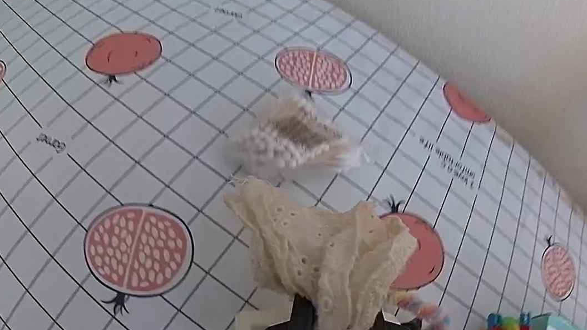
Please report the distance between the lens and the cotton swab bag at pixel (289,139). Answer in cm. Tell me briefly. The camera is separated from the cotton swab bag at pixel (289,139) by 20.9 cm.
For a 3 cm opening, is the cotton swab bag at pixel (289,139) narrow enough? no
